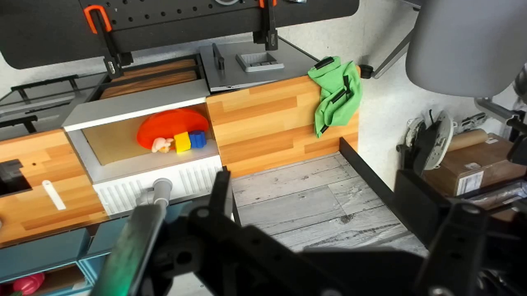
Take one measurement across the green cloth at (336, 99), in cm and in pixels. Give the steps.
Real span ≈ 16.2 cm
Opposite edges: (332, 62), (340, 125)
Span in pixels = √((340 - 332)² + (125 - 62)²) = 64 px
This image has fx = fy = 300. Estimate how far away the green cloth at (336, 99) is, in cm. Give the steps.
Distance from the camera = focal length × real span / span in pixels = 300 × 16.2 / 64 = 75.9 cm
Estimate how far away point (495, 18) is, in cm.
80.0
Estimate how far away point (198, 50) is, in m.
1.22
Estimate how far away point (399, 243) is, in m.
0.62
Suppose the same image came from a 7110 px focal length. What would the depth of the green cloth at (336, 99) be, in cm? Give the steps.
Distance from the camera = focal length × real span / span in pixels = 7110 × 16.2 / 64 = 1799.7 cm
